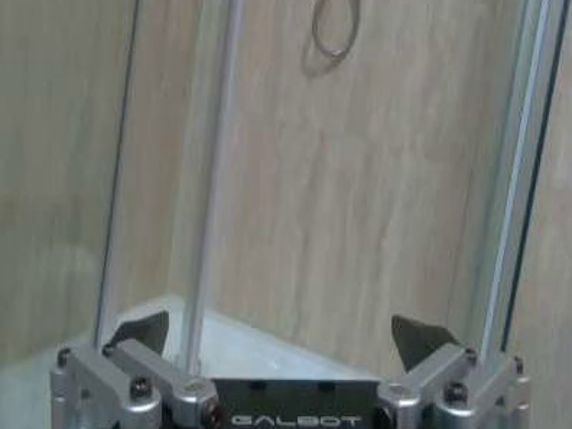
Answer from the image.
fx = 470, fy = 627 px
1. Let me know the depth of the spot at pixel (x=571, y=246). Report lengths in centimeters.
The spot at pixel (x=571, y=246) sits about 107.6 cm away.
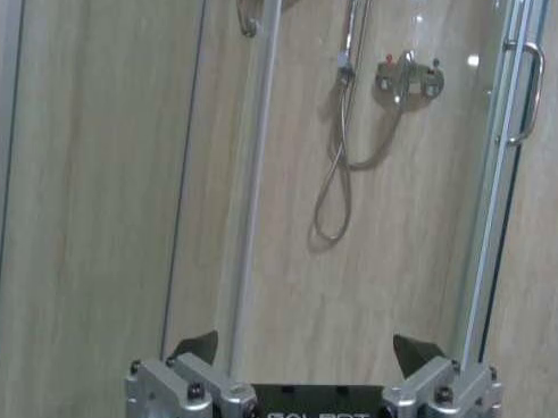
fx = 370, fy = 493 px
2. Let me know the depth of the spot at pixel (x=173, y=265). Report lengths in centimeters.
The spot at pixel (x=173, y=265) sits about 108.7 cm away.
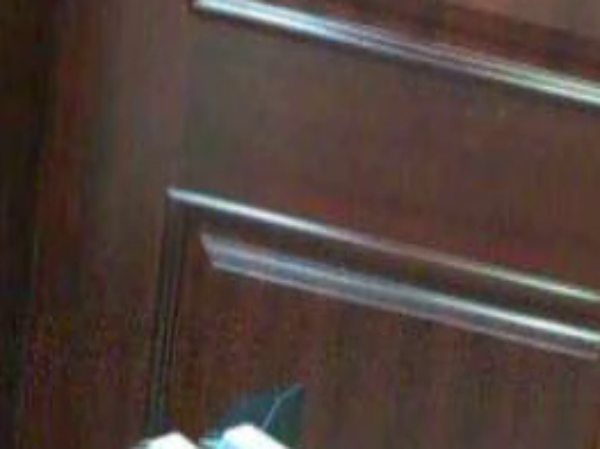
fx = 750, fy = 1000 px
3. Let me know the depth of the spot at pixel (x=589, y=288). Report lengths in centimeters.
The spot at pixel (x=589, y=288) sits about 63.1 cm away.
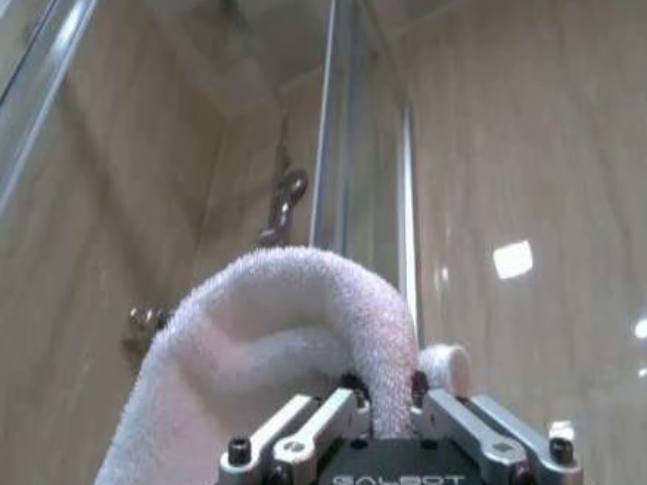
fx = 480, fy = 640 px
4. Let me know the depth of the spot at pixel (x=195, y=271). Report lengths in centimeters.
The spot at pixel (x=195, y=271) sits about 172.7 cm away.
